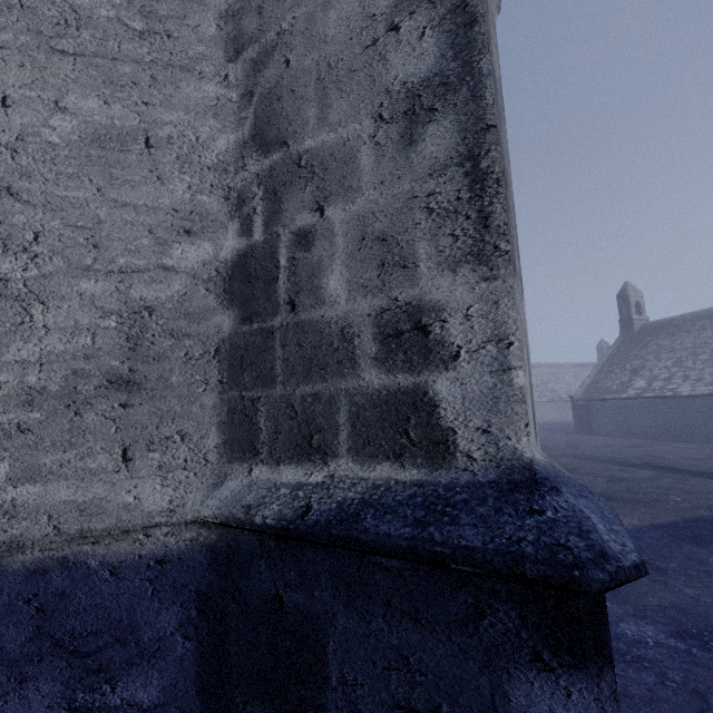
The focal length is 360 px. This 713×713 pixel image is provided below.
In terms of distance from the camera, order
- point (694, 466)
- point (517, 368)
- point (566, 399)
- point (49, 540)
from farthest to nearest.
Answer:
point (566, 399)
point (694, 466)
point (49, 540)
point (517, 368)

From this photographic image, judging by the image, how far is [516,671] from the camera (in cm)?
97

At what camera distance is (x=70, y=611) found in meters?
1.40

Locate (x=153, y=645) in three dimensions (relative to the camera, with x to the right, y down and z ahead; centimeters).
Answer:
(-83, 118, 146)

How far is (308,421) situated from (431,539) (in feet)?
2.30

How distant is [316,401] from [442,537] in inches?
28.6

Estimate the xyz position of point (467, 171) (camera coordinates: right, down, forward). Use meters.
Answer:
(0.41, -0.68, 1.30)

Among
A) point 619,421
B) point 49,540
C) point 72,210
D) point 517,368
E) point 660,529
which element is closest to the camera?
point 517,368

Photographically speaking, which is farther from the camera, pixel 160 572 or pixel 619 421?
pixel 619 421

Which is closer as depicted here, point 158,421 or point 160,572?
point 160,572

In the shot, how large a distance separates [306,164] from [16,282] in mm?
1472

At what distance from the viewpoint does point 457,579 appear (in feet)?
3.49

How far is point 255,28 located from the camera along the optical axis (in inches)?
79.4

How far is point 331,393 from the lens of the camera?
4.93ft

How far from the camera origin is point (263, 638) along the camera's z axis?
1.41 metres

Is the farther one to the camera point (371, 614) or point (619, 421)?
point (619, 421)

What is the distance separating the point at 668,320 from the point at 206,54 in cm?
3732

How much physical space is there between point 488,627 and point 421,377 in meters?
0.77

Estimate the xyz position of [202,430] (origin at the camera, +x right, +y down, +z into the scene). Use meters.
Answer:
(-0.76, 0.37, 1.76)

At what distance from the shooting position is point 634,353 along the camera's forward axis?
28.7 metres

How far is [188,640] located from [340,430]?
1.09 metres

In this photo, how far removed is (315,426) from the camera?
1.53 metres

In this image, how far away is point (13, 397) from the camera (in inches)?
63.0
